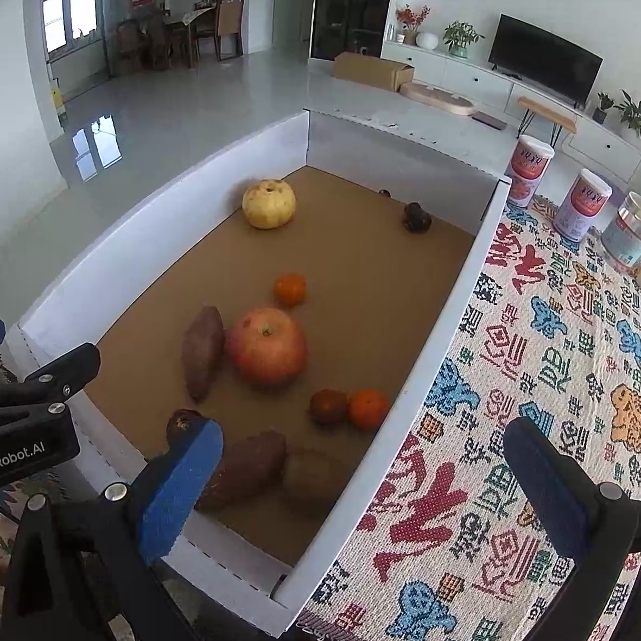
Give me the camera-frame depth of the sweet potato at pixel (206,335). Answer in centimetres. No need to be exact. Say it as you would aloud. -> Twenty-six centimetres.
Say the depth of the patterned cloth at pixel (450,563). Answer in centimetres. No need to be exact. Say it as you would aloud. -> Twenty-one centimetres.
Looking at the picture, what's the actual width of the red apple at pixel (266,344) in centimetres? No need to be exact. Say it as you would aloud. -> Six centimetres.
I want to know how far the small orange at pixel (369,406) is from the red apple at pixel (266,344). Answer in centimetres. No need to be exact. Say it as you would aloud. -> Nine centimetres.
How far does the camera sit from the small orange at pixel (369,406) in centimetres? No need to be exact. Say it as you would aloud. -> Twenty-six centimetres.
